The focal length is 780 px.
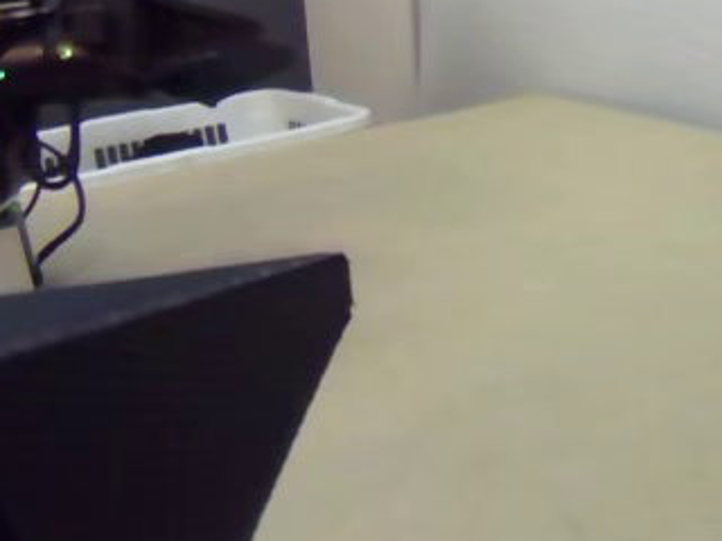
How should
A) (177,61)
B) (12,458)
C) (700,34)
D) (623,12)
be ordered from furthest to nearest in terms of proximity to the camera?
(623,12) → (700,34) → (177,61) → (12,458)

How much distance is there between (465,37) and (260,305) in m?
1.144

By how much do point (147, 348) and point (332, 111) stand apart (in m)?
0.978

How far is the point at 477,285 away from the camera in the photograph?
0.486 metres

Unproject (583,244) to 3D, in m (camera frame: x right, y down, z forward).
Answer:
(0.152, -0.017, 0.520)

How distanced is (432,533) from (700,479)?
10.7 cm

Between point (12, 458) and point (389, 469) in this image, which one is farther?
point (389, 469)

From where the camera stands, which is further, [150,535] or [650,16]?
[650,16]

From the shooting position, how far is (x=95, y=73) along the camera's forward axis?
46.9cm

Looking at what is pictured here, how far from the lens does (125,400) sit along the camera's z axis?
0.071m

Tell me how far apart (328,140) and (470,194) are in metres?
0.276

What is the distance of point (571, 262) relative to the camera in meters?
0.495

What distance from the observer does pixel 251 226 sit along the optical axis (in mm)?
639

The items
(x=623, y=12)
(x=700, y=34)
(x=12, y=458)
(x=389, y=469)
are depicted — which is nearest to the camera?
(x=12, y=458)

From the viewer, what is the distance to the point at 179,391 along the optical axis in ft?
0.258

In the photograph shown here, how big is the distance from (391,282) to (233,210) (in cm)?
22.5

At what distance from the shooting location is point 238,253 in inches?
22.97

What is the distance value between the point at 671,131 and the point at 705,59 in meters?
0.093

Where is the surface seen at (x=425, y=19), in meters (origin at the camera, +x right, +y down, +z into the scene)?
(0.102, -0.421, 1.256)

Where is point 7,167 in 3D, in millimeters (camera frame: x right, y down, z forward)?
(-245, -53, 490)

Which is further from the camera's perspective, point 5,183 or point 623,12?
point 623,12

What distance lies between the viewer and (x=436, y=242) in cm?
56.3

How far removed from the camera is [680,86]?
791 millimetres
